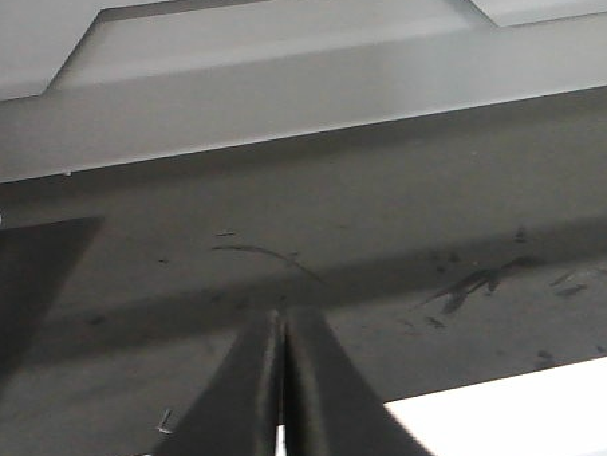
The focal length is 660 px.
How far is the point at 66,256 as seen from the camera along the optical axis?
710 mm

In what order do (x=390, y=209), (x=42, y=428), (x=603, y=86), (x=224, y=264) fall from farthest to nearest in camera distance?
(x=603, y=86)
(x=390, y=209)
(x=224, y=264)
(x=42, y=428)

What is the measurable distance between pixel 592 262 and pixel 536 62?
2.101 feet

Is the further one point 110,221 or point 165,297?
point 110,221

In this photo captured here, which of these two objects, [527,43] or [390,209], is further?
[527,43]

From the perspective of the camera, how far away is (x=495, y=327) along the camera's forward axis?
19.38 inches

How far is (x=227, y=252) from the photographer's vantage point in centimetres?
67.1

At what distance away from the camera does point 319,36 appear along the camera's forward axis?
1027 millimetres

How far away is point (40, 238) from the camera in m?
0.774

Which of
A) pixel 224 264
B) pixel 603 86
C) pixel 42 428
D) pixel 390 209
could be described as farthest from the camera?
pixel 603 86

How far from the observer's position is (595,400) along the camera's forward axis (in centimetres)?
38.7

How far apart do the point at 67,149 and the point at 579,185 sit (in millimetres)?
730

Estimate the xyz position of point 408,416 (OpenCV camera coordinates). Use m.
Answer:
(0.059, 0.106, 0.385)

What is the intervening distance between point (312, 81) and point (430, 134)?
0.209 meters

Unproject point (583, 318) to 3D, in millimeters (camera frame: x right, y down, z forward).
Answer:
(201, 64, 492)

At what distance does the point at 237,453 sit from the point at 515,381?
1.176ft

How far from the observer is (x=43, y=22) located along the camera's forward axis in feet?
3.052

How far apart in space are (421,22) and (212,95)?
0.353 metres

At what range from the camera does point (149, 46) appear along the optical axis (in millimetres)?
983

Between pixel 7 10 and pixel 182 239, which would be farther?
pixel 7 10

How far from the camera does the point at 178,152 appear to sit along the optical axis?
1055 millimetres

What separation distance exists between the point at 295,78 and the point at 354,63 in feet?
0.323

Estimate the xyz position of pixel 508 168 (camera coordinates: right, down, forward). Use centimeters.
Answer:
(25.0, -7.3, 81.8)
